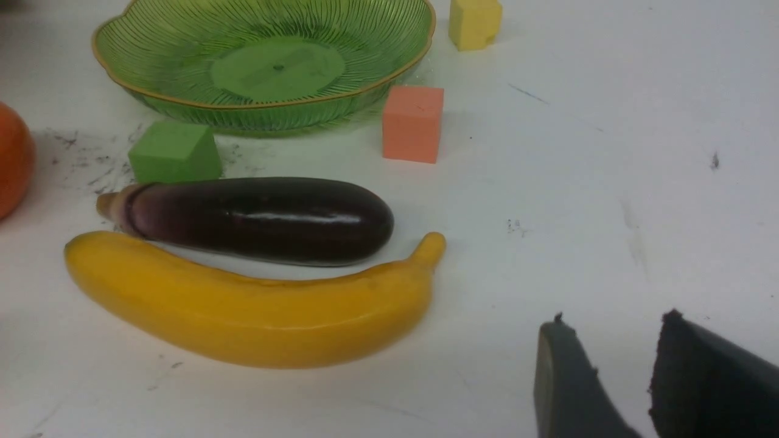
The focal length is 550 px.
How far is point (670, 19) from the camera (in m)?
0.517
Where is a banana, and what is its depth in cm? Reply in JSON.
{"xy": [250, 321], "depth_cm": 23.0}
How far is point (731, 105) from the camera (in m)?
0.412
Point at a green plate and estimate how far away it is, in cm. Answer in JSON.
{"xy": [236, 64], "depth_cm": 44.9}
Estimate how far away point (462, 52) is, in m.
0.466
